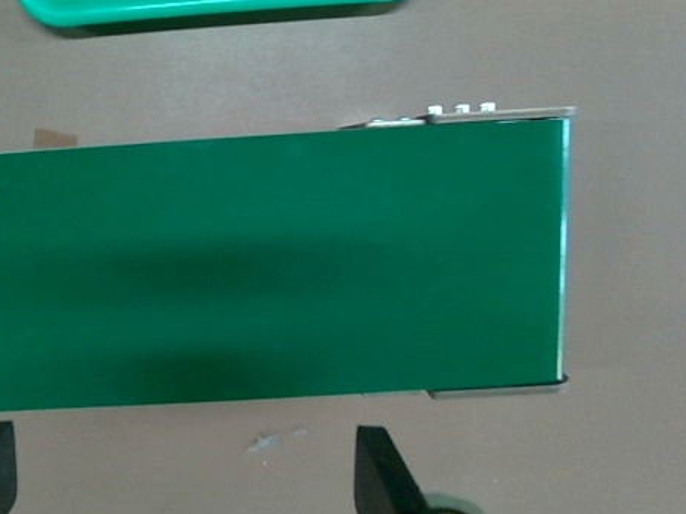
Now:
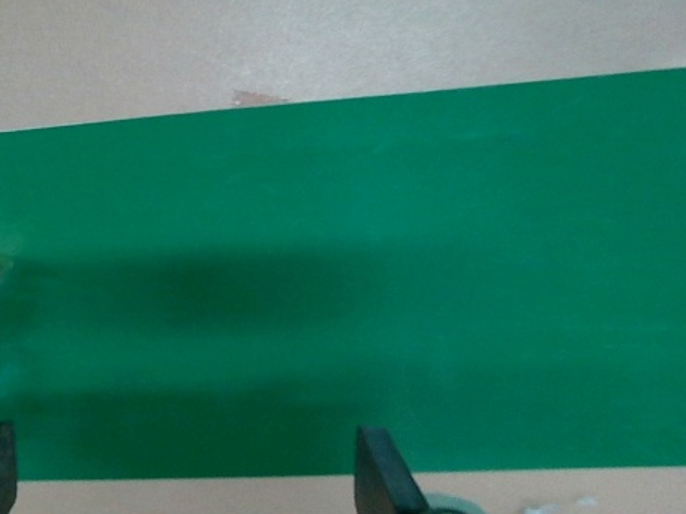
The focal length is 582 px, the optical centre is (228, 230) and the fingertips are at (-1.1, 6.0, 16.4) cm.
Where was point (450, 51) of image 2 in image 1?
[192, 103]
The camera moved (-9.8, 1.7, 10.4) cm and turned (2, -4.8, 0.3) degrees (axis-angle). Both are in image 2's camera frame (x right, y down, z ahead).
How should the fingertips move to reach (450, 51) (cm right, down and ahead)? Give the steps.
Match in image 1: (192, 103)
Lens distortion: small
With the camera's turn undone = (192, 103) rotated by (-2, 4.8, -0.3) degrees = (240, 124)
Parallax in x = 240 - 450 = -210 px
Pixels from centre = 240 - 228 = 12 px
Depth = (focal length × move right - pixels from centre × move ahead) / parallax = (582 × (-9.8) - 12 × 10.4) / (-210) = (-5703.6 - 124.8) / (-210) = -5828.4 / (-210) = 27.8 cm
Right of the camera = (x - centre x) × depth / focal length = (450 - 228) × 27.8 / 582 = 10.6 cm
Down from the camera = (y - centre y) × depth / focal length = (51 - 230) × 27.8 / 582 = -8.6 cm
Offset = (right, down, depth) - fingertips = (10.6, -8.6, 27.8) - (-1.1, 6.0, 16.4) = (11.7, -14.6, 11.4) cm
Between the fingers? no
